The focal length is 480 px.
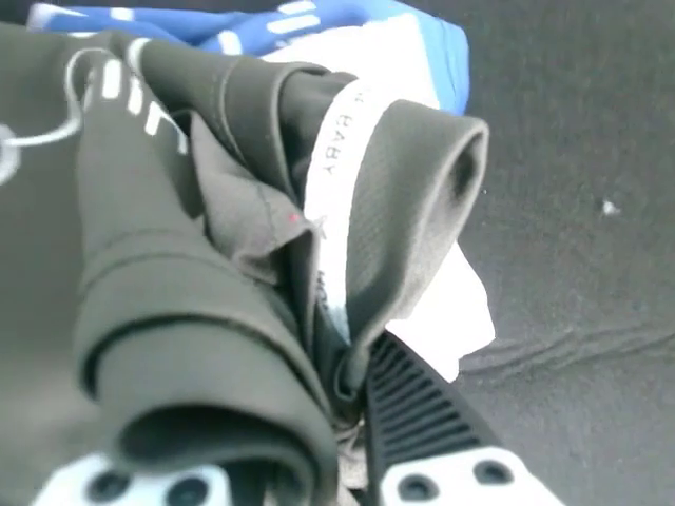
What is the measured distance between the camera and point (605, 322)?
0.25 metres

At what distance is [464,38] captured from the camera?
0.23 metres

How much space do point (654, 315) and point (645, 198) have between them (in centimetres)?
6.3

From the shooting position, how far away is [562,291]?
0.25 meters

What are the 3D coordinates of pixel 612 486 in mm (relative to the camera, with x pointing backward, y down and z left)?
(-250, 125, -146)

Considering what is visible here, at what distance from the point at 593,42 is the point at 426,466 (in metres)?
0.27

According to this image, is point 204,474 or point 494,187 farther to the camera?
point 494,187

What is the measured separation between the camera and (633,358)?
0.26m

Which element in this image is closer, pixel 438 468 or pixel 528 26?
pixel 438 468

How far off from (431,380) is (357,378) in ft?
0.06

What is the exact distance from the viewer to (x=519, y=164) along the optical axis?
24.9cm

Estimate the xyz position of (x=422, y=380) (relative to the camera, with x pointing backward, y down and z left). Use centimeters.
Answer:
(-9.8, 2.7, -1.9)

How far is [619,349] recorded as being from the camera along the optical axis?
10.00 inches

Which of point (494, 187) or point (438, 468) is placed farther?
point (494, 187)

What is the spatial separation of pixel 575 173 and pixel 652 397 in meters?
0.13

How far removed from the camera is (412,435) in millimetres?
86

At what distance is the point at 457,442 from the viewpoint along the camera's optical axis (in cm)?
8.4

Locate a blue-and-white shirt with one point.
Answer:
(432, 54)
